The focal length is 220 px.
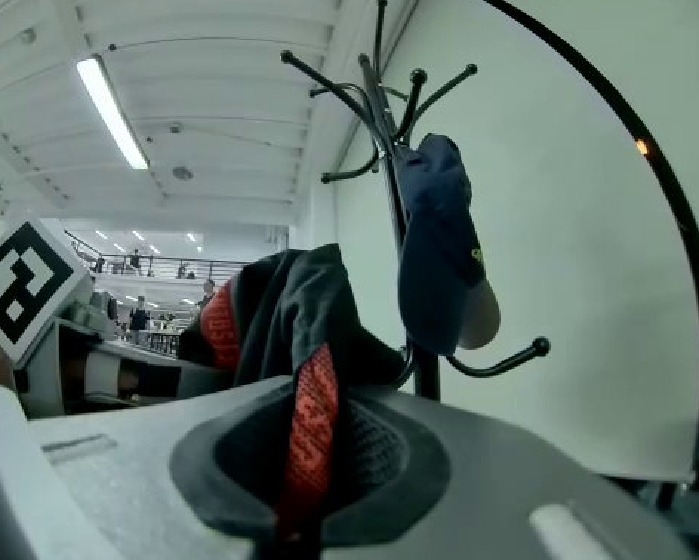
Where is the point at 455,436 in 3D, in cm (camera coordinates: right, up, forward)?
(3.4, -4.8, 6.0)

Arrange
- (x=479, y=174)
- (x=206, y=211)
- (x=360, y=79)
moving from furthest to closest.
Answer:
(x=206, y=211) > (x=360, y=79) > (x=479, y=174)

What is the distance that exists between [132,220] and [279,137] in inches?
100.10

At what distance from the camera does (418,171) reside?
0.226 meters

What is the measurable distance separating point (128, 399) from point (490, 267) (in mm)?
711

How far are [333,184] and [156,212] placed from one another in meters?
2.544

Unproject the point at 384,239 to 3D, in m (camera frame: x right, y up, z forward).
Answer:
(0.184, 0.211, 1.159)

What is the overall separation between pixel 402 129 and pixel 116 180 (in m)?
3.528

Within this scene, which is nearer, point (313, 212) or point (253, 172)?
point (313, 212)

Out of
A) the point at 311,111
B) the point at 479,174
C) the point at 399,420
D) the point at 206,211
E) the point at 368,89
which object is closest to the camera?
the point at 399,420

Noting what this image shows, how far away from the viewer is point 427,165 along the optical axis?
222 millimetres

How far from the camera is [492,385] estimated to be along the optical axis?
1.722 feet

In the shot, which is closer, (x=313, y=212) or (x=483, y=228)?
(x=483, y=228)

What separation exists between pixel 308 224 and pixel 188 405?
2.146m

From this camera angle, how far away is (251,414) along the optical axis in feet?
0.224

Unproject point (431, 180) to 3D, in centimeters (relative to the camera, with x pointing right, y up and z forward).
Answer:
(8.1, 9.5, 20.1)

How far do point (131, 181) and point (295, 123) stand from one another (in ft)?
7.550

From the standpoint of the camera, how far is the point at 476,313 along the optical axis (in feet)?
0.901

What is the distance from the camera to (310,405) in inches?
3.30

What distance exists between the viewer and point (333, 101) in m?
1.342

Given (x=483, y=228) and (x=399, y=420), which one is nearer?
(x=399, y=420)

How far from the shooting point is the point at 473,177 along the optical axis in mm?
609

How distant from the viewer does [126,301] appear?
316.1cm
